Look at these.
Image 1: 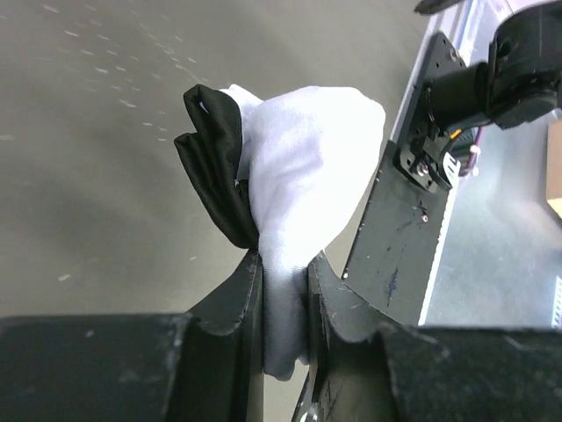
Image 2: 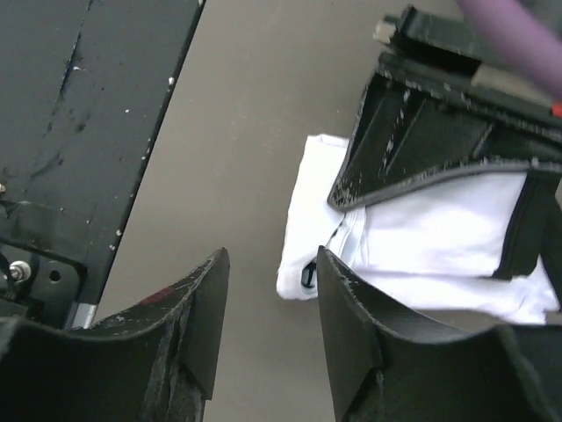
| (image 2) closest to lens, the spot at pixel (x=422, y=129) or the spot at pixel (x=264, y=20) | The spot at pixel (x=422, y=129). |
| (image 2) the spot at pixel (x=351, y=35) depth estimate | 22.2 cm. |
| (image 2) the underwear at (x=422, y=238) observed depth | 20.1 cm. |
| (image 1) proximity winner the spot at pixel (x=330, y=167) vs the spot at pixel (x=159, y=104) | The spot at pixel (x=330, y=167). |
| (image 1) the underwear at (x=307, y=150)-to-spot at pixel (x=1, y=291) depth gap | 4.6 cm. |
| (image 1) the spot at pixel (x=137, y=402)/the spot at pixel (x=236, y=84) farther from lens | The spot at pixel (x=236, y=84). |
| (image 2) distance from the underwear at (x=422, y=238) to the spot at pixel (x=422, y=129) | 7.0 cm. |
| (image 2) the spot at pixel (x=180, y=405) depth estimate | 7.2 cm. |
